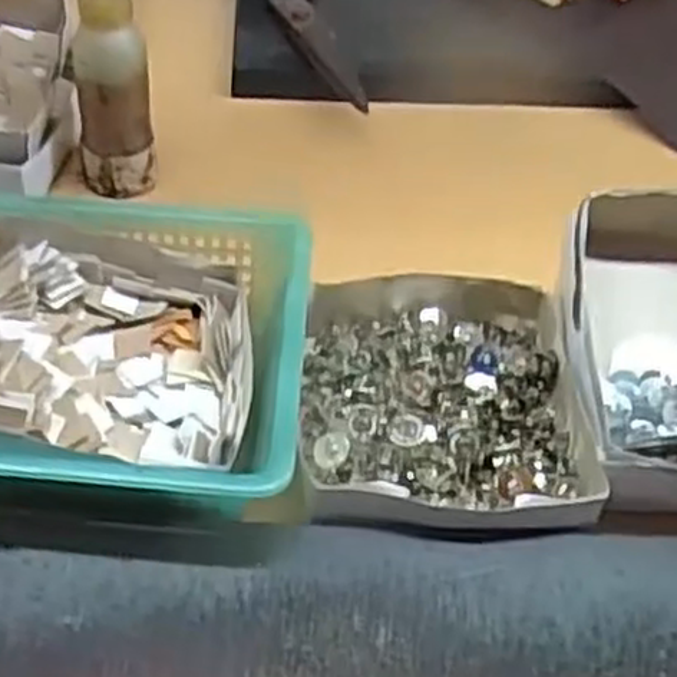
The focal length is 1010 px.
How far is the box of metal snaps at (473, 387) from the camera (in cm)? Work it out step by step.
Edges: (300, 424), (589, 426)
Physical span ≈ 14.0 cm
Span in the image = √((589 − 300)² + (426 − 424)²) = 289 px
Depth = focal length × physical span / span in the image = 1010 × 14.0 / 289 = 48.9 cm
